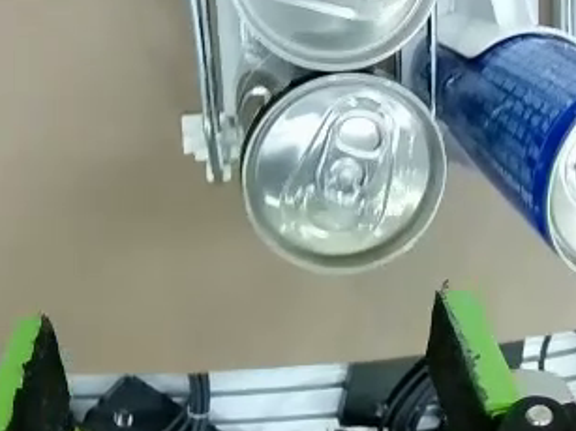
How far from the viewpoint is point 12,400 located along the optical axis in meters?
0.11

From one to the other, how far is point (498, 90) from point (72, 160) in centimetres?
18.7

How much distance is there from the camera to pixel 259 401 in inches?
20.93

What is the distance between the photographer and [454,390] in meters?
0.13

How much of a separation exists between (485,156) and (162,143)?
14.7 cm

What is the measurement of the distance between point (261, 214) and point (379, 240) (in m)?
0.03

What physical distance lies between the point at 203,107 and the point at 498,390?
204 millimetres

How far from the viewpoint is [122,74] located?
0.28m

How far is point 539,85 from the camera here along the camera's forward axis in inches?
6.88

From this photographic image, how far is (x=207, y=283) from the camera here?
1.053 ft

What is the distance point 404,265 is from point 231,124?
11.0 centimetres

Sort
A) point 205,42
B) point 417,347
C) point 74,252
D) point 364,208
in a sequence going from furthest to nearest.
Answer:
point 417,347
point 74,252
point 205,42
point 364,208

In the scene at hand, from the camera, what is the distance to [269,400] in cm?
53.1

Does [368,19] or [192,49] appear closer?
[368,19]

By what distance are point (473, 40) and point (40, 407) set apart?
6.96 inches

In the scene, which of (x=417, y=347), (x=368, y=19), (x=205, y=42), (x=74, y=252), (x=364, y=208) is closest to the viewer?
(x=368, y=19)

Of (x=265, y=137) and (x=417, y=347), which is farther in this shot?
(x=417, y=347)

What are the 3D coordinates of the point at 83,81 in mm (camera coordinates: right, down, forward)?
(-87, -57, 279)

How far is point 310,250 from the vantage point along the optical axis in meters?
0.17

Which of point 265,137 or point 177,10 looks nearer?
point 265,137

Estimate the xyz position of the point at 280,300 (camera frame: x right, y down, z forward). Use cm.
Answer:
(-0.3, 4.1, 32.7)

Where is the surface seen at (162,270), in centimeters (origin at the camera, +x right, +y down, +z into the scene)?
(-5.9, 2.7, 31.6)

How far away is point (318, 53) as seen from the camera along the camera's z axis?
6.11 inches
